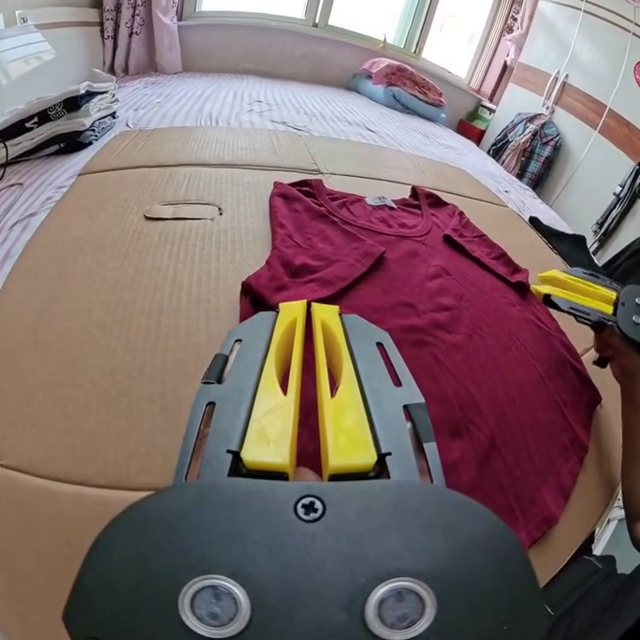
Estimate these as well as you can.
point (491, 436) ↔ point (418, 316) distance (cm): 25.0
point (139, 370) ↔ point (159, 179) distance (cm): 54.5
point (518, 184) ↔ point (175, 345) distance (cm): 262.9
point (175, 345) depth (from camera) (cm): 34.3
